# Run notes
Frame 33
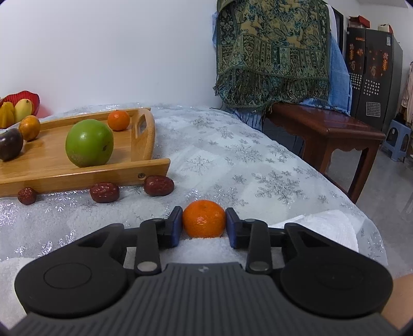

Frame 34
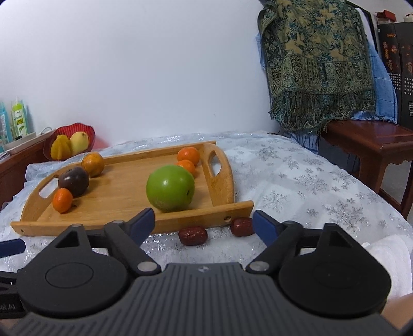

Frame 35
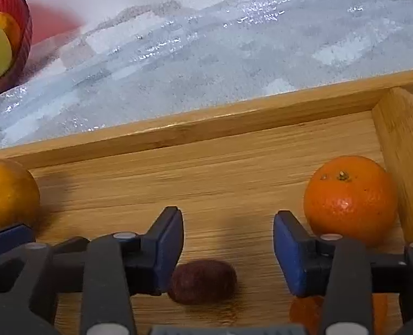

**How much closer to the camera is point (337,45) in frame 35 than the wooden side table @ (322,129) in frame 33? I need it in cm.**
12.8

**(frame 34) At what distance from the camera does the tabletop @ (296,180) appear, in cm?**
30.2

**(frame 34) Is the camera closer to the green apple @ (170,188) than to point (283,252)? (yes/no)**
No.

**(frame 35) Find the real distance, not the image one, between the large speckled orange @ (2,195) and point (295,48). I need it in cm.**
25.1

